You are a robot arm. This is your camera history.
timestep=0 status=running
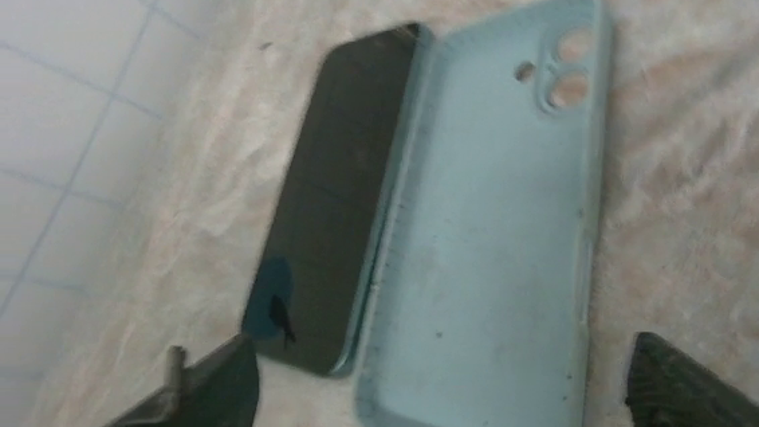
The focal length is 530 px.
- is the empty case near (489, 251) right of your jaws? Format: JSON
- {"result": true}
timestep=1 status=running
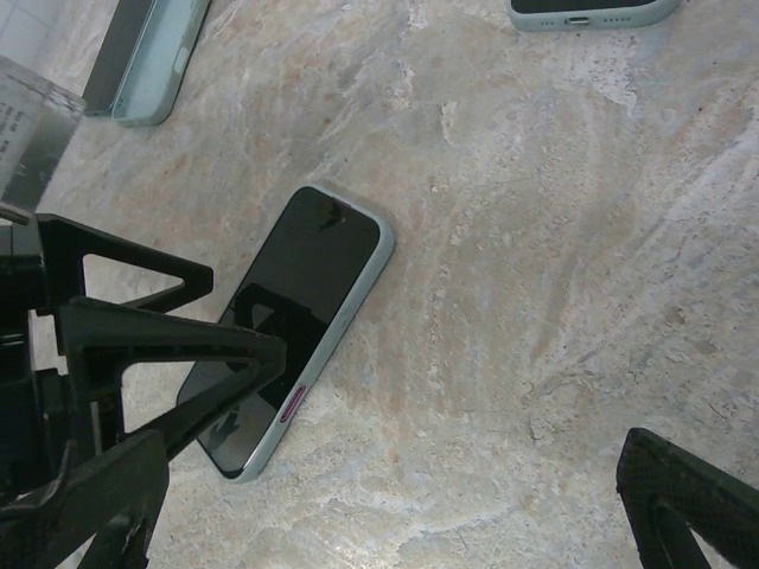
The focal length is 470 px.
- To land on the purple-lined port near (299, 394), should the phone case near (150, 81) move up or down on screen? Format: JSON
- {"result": "down"}
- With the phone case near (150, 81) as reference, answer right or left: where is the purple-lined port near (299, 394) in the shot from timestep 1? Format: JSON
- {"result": "right"}
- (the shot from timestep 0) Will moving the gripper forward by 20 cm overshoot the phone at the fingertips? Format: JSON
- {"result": true}
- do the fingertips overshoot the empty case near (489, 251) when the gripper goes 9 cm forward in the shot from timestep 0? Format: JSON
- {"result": true}
